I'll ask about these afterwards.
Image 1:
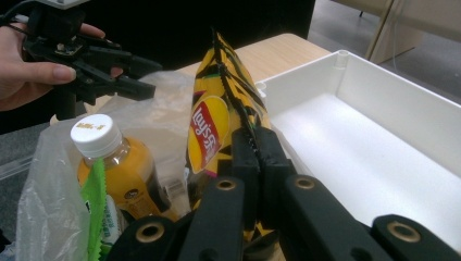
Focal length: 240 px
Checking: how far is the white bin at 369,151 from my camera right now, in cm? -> 34.6 centimeters
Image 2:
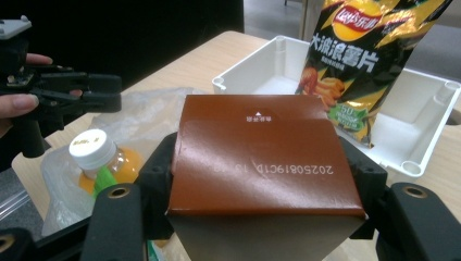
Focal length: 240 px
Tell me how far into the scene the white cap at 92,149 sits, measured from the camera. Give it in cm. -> 18.0 centimeters
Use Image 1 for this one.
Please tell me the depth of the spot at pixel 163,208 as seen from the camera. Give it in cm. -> 24.7 centimeters
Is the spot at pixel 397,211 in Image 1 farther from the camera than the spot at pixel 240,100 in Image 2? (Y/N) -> Y
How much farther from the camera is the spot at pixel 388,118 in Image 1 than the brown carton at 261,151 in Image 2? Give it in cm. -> 29.1 centimeters
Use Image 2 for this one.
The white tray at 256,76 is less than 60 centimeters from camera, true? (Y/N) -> Y
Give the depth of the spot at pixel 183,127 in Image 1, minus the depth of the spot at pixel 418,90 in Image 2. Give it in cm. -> -7.0 centimeters
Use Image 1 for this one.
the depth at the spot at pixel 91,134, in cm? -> 16.4 centimeters
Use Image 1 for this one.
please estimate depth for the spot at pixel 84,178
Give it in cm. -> 17.9 centimeters
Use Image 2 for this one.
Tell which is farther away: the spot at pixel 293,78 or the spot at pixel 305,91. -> The spot at pixel 293,78
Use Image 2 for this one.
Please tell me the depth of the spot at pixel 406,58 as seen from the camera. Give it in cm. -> 29.0 centimeters
